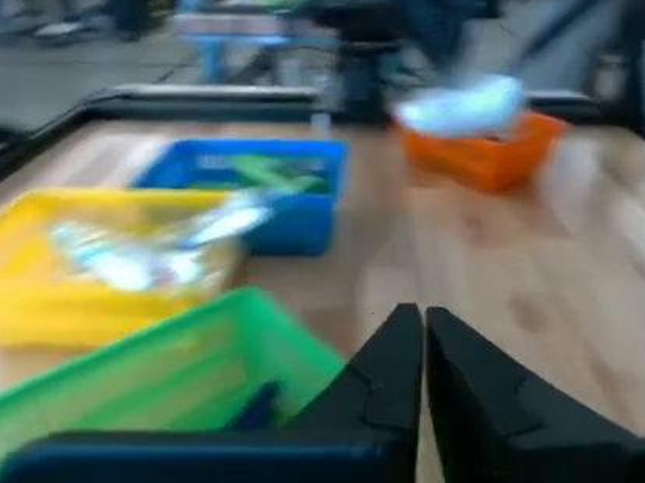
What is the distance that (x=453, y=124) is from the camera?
0.320m

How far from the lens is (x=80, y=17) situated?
4.726 meters

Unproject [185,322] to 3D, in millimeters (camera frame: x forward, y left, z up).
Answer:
(249, 64, -39)

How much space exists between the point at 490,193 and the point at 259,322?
0.316 m

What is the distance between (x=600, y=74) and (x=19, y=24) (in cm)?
527.0

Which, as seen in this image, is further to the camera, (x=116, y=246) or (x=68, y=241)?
(x=68, y=241)

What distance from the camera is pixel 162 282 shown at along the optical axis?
10.41 inches

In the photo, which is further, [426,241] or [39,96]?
[39,96]

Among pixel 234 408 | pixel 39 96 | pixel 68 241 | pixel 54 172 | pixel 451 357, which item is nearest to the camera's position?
pixel 451 357

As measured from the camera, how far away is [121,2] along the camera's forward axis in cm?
462.1

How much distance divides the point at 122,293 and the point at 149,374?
49 millimetres

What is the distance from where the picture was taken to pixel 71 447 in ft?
0.120

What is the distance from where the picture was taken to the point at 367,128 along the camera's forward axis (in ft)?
2.186

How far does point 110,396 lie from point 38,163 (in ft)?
1.427

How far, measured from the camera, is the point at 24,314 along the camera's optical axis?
0.296m

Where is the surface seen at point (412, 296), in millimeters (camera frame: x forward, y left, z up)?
(350, -64, -38)

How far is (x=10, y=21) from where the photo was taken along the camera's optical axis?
4662 millimetres

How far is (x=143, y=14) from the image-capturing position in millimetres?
4690

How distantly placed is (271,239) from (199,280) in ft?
0.421

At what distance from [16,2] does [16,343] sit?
5358mm

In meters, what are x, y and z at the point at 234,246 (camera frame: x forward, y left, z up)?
(0.290, 0.048, -0.003)

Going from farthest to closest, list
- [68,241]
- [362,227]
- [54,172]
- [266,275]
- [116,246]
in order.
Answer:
[54,172] > [362,227] > [266,275] > [68,241] > [116,246]
